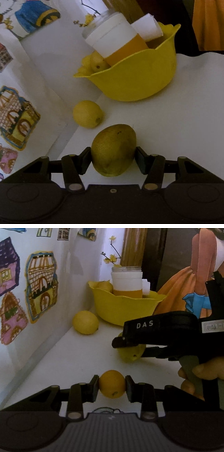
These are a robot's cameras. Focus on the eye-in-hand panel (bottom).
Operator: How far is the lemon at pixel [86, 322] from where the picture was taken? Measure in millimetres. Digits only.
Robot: 274
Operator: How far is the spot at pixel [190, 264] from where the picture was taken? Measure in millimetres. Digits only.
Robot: 484
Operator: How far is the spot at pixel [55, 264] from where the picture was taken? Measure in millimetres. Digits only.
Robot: 173
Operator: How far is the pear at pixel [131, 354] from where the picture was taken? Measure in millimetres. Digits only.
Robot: 205
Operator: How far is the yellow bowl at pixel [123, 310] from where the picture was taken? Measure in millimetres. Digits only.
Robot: 295
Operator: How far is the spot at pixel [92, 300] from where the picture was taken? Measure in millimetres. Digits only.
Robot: 396
